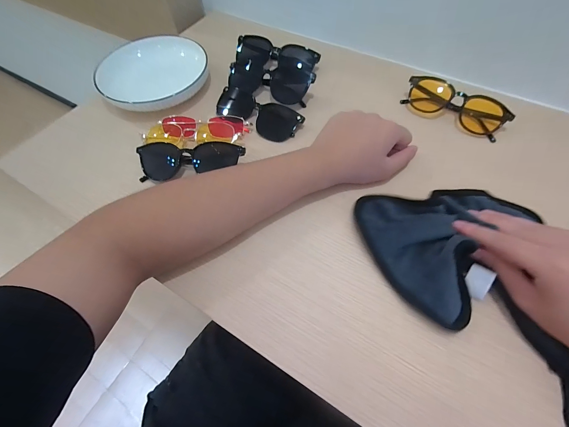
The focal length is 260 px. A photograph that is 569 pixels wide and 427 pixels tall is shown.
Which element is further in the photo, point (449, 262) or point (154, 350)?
point (154, 350)

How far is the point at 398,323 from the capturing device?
0.817 ft

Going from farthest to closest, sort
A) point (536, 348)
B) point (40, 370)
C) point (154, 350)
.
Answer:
point (154, 350) > point (536, 348) > point (40, 370)

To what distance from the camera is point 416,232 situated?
0.934 ft

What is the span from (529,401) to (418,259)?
0.14m

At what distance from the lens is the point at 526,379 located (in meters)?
0.23

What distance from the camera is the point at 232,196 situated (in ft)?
0.95

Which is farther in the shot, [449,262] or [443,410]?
[449,262]

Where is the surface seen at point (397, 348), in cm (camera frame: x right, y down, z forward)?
(10.5, 12.4, 24.1)

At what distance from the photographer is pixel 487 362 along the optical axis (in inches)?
9.17

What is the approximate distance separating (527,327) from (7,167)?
25.69 inches

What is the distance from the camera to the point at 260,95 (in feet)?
1.34

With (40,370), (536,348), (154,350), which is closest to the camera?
(40,370)

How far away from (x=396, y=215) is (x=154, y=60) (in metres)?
0.43

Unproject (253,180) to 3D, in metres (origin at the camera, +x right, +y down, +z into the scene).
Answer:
(-0.034, -0.037, 0.293)

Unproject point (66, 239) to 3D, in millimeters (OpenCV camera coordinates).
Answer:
(-190, 23, 228)

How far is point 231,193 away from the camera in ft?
0.95

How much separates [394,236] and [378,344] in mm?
111

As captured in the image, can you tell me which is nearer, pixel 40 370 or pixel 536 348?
pixel 40 370

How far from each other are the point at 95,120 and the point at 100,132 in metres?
0.03

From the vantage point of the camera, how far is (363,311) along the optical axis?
0.26 m

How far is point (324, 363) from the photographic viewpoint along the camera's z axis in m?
0.24

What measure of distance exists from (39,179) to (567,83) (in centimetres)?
80.3
